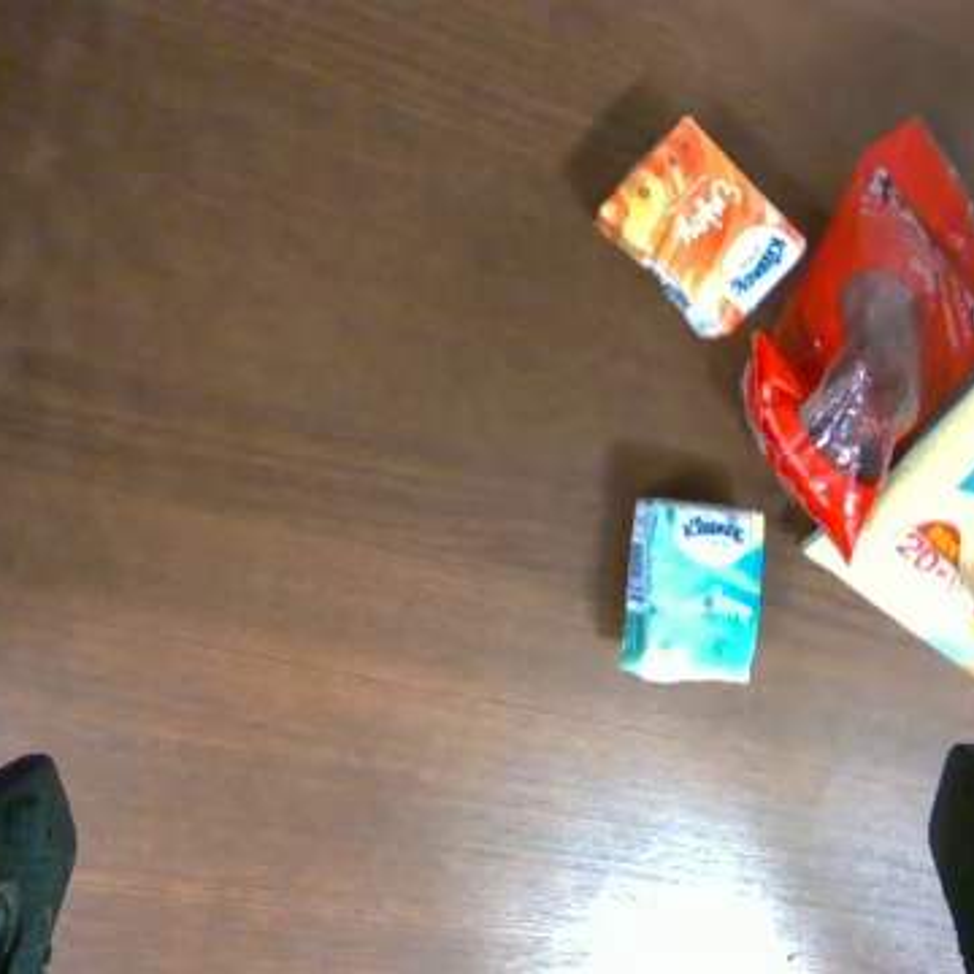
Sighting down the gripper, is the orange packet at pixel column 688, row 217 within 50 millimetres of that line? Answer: Nope.
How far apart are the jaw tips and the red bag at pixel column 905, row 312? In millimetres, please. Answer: ~339 millimetres.
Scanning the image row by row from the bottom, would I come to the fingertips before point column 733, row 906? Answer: Nope.
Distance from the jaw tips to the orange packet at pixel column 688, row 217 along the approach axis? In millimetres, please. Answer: ~293 millimetres.
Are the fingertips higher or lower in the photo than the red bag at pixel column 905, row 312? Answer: Lower.
